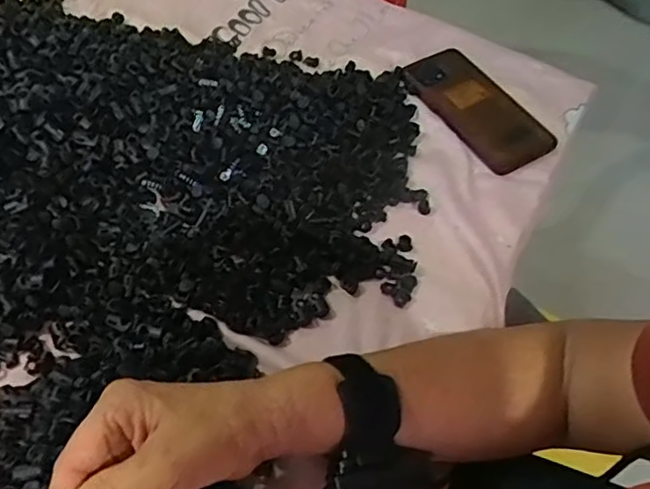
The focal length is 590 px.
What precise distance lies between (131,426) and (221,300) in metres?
0.156

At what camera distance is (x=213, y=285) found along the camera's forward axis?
463 mm

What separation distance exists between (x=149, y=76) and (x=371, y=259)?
0.268 meters

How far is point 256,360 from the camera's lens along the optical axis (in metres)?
0.434

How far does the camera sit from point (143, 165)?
19.87 inches

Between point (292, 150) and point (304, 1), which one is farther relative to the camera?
point (304, 1)

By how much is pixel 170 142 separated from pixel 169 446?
0.293 meters

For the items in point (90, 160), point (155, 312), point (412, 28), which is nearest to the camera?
point (155, 312)

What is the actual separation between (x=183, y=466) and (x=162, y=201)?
268 mm

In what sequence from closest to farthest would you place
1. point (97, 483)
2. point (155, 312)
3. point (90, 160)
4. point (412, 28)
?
point (97, 483)
point (155, 312)
point (90, 160)
point (412, 28)

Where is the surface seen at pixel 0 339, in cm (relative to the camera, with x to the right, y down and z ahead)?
(-24.2, 7.1, 43.7)

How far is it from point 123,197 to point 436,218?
0.271 meters

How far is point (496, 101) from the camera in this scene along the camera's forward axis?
59.8 cm

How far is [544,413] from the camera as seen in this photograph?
379 mm

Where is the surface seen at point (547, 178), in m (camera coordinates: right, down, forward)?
(0.208, -0.062, 0.548)

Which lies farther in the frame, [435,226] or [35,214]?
[435,226]

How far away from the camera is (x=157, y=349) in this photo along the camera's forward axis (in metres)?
0.416

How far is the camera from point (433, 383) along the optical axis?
365 mm

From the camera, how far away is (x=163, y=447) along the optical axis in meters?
0.298

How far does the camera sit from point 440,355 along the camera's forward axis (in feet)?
1.246

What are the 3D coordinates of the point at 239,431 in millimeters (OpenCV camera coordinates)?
(-46, 100, 315)

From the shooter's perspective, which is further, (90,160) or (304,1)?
(304,1)
